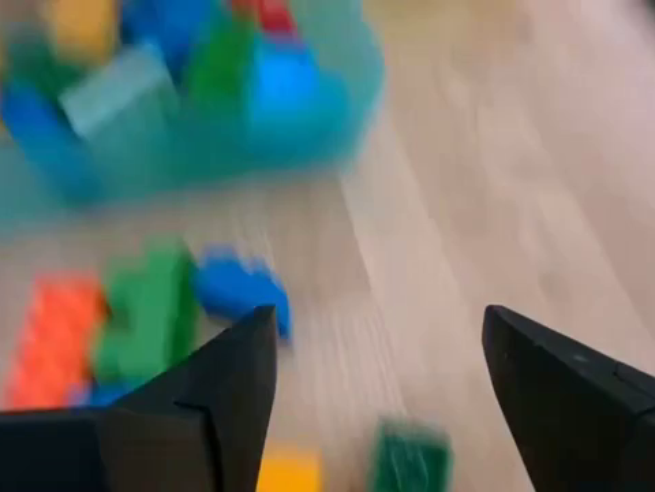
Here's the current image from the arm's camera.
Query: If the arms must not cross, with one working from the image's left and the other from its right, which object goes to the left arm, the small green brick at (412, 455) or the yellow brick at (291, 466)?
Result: the yellow brick
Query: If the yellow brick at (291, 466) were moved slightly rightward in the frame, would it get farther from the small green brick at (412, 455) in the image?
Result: no
